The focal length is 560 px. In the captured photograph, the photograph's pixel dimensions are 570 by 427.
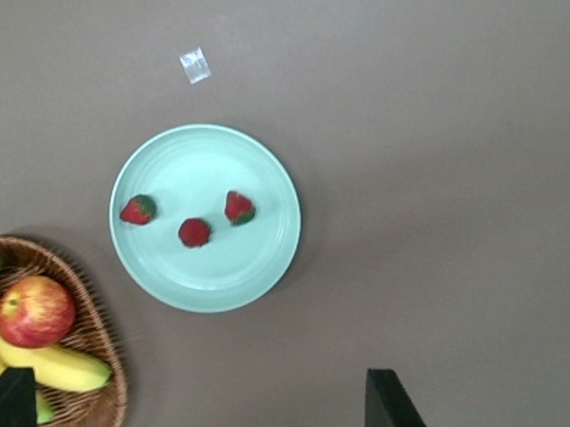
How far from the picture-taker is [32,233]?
0.602 metres

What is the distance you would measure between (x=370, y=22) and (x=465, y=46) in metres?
0.096

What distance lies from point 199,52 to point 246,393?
378 millimetres

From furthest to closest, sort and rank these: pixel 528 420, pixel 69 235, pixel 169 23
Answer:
pixel 528 420 → pixel 69 235 → pixel 169 23

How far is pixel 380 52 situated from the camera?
0.556 m

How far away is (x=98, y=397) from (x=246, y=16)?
0.451 metres

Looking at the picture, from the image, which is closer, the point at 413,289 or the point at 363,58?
the point at 363,58

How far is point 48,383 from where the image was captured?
594 mm

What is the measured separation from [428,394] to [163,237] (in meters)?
0.334

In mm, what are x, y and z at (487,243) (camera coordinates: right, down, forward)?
(207, 30, 598)

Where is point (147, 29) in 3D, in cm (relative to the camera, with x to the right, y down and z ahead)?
(-14.1, -18.9, 55.2)

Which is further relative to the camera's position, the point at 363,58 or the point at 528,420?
the point at 528,420

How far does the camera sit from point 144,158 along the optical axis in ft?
1.859

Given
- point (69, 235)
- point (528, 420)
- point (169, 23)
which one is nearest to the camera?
point (169, 23)

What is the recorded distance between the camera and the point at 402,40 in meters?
0.553

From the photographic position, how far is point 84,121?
57.4 cm

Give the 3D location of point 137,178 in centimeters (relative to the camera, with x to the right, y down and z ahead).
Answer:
(-15.5, -3.6, 57.5)

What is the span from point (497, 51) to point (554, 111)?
83 millimetres

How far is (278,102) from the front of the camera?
1.864ft

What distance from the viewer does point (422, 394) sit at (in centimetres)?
63.6

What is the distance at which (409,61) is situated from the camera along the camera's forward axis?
0.557 m

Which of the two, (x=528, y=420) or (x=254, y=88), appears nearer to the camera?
(x=254, y=88)

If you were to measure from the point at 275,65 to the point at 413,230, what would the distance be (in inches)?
8.78
